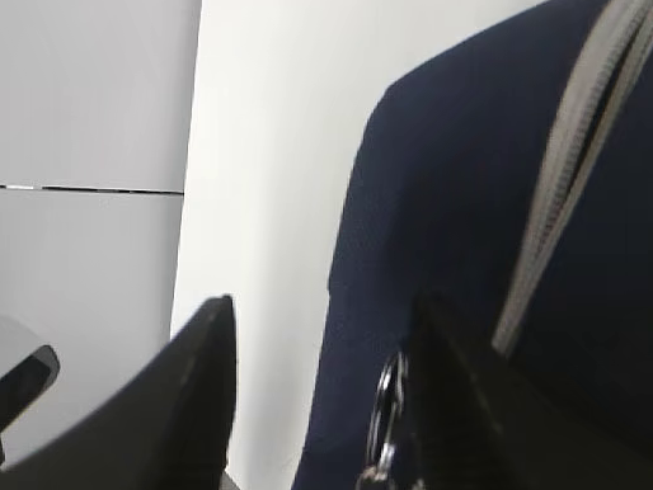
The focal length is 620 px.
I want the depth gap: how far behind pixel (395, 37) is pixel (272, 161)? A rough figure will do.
roughly 15 cm
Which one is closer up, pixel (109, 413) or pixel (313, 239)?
pixel (109, 413)
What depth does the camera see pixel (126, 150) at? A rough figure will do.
roughly 77 cm
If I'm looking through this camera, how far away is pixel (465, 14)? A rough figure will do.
roughly 40 cm
